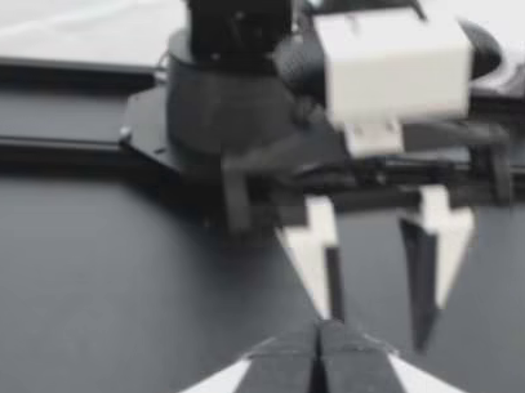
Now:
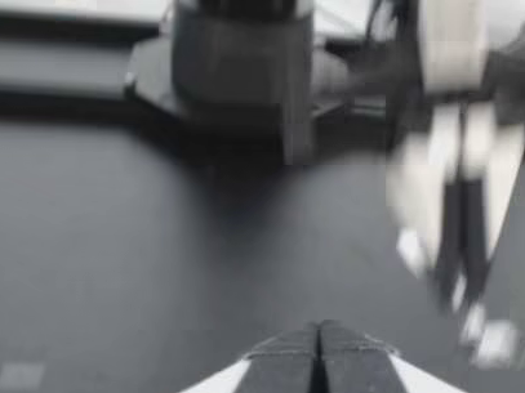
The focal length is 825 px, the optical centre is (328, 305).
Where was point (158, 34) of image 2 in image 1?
[153, 83]
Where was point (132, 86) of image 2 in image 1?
[127, 138]
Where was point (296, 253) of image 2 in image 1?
[292, 311]
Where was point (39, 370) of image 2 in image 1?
out of view
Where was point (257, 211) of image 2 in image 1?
[253, 267]
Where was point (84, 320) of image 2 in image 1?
[80, 389]
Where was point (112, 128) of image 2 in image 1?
[108, 181]
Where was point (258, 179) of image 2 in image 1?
[254, 233]
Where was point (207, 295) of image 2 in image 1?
[203, 359]
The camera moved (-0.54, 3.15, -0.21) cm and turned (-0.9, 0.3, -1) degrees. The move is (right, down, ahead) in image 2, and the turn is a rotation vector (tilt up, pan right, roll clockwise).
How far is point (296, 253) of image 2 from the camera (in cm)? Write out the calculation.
In image 1: (292, 311)
Lens distortion: small
With the camera's turn undone = (292, 311) rotated by (0.9, -0.3, 1) degrees = (288, 297)
Disparity in y = 297 - 253 = 44 px
Pixels from centre = 297 - 305 = -8 px
Depth = (focal length * move down - pixels from centre * move ahead) / disparity = (825 * 3.15 - (-8) * (-0.21)) / 44 = (2598.75 - 1.68) / 44 = 2597.07 / 44 = 59.0 cm
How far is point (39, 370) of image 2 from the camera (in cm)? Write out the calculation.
In image 1: out of view, so can't triangulate
Depth ≈ 46.5 cm
